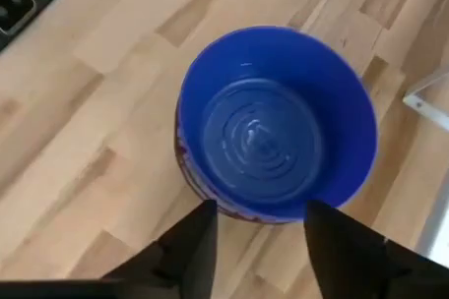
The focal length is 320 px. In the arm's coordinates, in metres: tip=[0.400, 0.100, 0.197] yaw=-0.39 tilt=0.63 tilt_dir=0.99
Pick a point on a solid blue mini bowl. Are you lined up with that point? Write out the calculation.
Solid blue mini bowl: pixel (278, 126)
Where the gripper would land if lowered vertically: (215, 231)
Offset right in the picture ≈ 0.031 m
Offset up in the picture ≈ 0.064 m
Picture right, in the arm's axes = (cos(yaw), sin(yaw)) = (cos(-0.39), sin(-0.39)) = (0.925, -0.380)
Picture up, in the arm's axes = (-sin(yaw), cos(yaw)) = (0.380, 0.925)
Move = offset right × picture right + offset up × picture up = 0.031 × (0.925, -0.380) + 0.064 × (0.380, 0.925) = (0.053, 0.047) m
New position = tip + move = (0.400, 0.100) + (0.053, 0.047) = (0.453, 0.147) m
Length of the move = √(0.053² + 0.047²) = 0.071 m
Lined up (within 0.02 m)? 0.071 ≥ 0.02, so no
